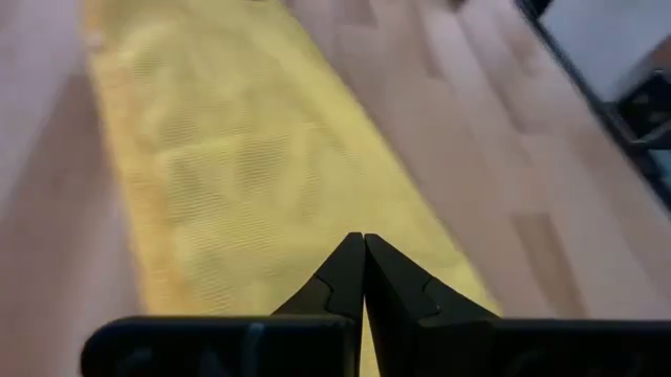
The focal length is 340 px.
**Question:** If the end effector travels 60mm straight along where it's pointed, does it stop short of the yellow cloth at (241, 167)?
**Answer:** yep

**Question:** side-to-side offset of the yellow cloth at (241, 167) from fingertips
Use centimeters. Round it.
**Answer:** left 7

